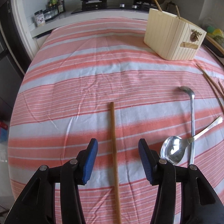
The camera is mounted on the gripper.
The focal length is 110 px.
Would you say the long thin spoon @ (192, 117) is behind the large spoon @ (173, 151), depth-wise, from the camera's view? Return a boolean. true
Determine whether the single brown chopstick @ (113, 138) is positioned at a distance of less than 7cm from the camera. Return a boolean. false
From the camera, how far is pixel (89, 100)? Maybe 17.1cm.
